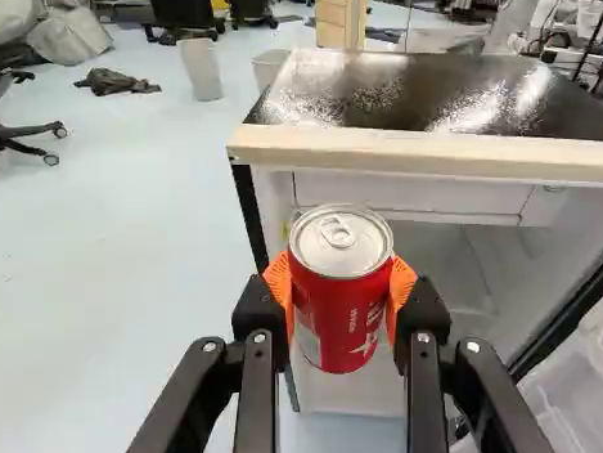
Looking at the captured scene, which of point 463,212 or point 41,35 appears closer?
point 463,212

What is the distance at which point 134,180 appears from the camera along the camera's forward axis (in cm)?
172.9

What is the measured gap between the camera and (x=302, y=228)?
18.8cm

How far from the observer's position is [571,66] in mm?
1648

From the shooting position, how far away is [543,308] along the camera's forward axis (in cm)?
40.6

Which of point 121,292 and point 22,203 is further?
point 22,203

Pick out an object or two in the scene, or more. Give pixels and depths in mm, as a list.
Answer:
- light wooden cabinet (338, 17): 3162 mm
- silver lid (340, 241): 178 mm

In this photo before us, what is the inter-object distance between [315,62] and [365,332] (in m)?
0.501

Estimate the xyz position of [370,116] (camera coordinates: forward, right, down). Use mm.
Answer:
(364, 85, -135)

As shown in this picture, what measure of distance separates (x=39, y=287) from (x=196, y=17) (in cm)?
375.7

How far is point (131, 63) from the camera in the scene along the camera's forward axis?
3.321 meters

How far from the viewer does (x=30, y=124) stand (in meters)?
2.334

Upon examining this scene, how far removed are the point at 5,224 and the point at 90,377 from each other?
3.262ft

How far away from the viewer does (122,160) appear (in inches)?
74.68

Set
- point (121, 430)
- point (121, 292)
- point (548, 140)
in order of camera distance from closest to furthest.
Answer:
1. point (548, 140)
2. point (121, 430)
3. point (121, 292)

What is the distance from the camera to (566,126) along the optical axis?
0.318m

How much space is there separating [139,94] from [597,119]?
9.922 ft

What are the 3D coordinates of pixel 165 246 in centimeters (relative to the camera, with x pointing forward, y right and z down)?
(135.4, -54.8, 8.0)
